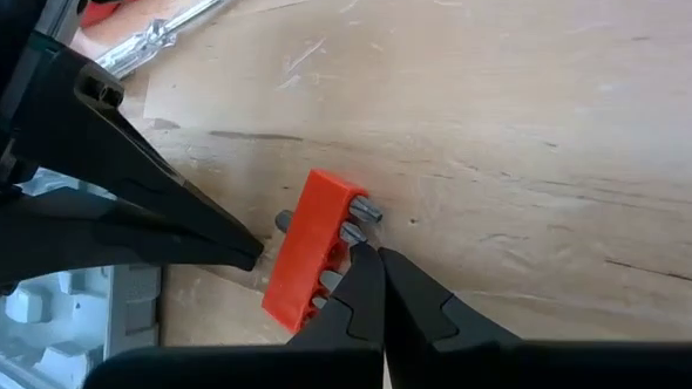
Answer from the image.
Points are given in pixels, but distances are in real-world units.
What is the Euclidean distance between pixel (528, 247) and pixel (368, 113)?
5.8 cm

Tell me how far into the scene pixel (575, 48) sits, measured from the camera.
8.4 cm

Pixel (368, 113) is how far from the camera?
11.5 cm

depth of pixel (305, 217)
11.3 cm

What depth does the camera see pixel (528, 247) at?
8.5 cm

distance camera pixel (346, 327)
6.2 cm

